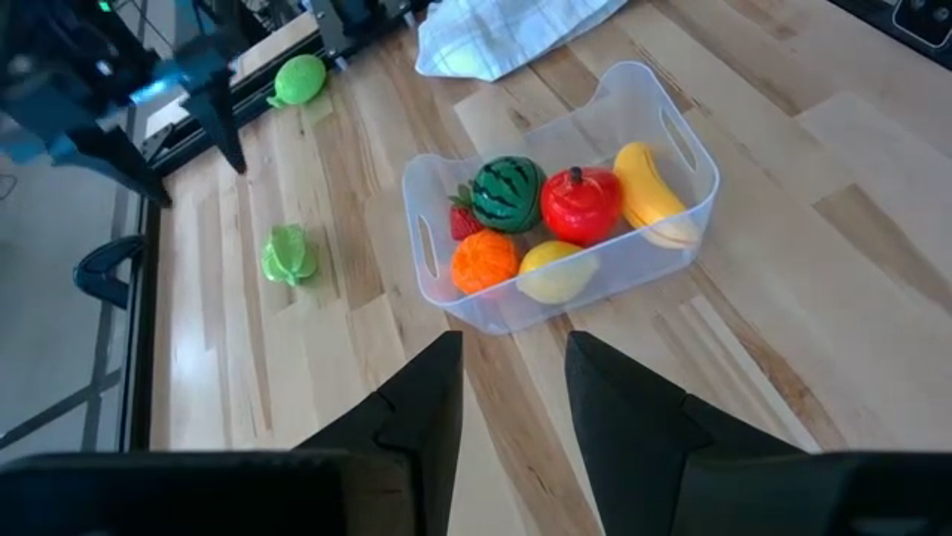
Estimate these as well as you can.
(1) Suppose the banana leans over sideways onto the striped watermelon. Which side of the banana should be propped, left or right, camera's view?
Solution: left
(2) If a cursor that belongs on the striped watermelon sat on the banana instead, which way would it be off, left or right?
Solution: right
